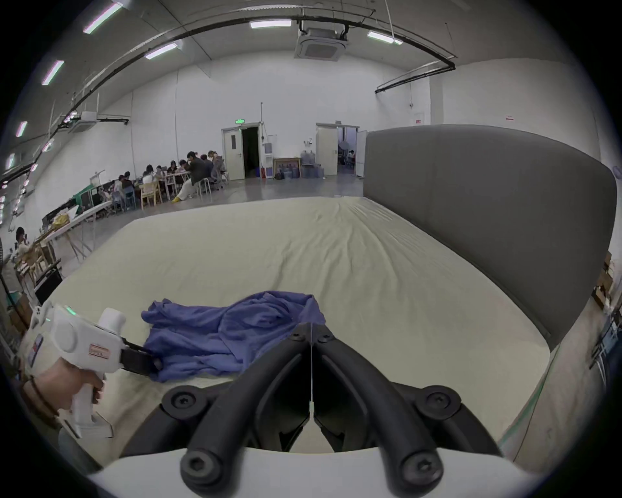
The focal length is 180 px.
Does pixel (351, 273) sit beyond the 20cm mark from the camera? Return a boolean. -> True
Does pixel (244, 148) sit beyond the 1000cm mark from the camera? Return a boolean. -> False
Does pixel (426, 223) sit beyond the 42cm mark from the camera? Return a boolean. -> True
Does pixel (347, 182) sit beyond the 1000cm mark from the camera? Return a boolean. -> False
Does pixel (220, 290) sit beyond the 68cm mark from the camera? Return a boolean. -> False
As seen in the photo, which lies farther from the camera: pixel (413, 359) or pixel (237, 93)? -> Pixel (237, 93)
Pixel (413, 359) is how far from pixel (237, 93)? Round it. -> 803cm
